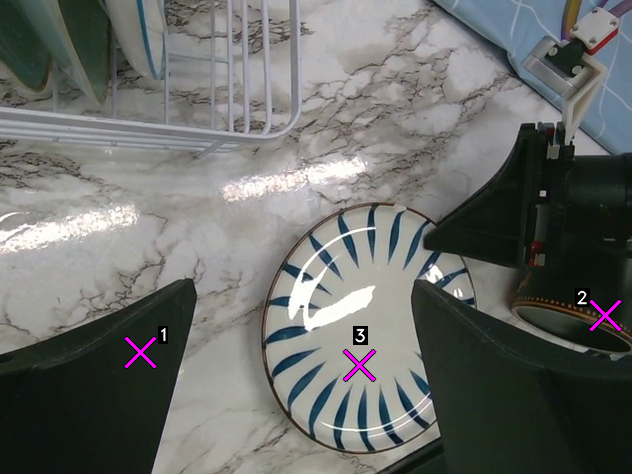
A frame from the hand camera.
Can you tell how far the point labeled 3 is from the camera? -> 0.324 m.
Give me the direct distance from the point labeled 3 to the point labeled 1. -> Close to 0.245 m.
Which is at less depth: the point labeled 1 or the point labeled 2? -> The point labeled 1.
